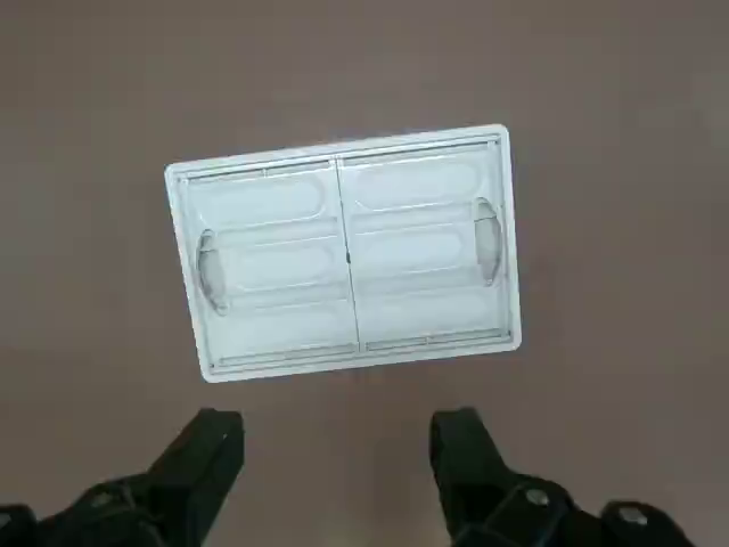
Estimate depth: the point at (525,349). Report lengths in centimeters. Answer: 57.6 cm from the camera.
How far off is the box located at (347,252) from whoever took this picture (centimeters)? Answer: 55.2 cm, roughly.
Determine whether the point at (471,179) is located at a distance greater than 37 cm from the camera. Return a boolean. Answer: true
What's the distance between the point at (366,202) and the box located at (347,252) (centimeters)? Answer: ~6.6 cm
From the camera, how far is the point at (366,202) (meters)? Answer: Around 0.541 m.
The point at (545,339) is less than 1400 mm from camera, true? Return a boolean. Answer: true
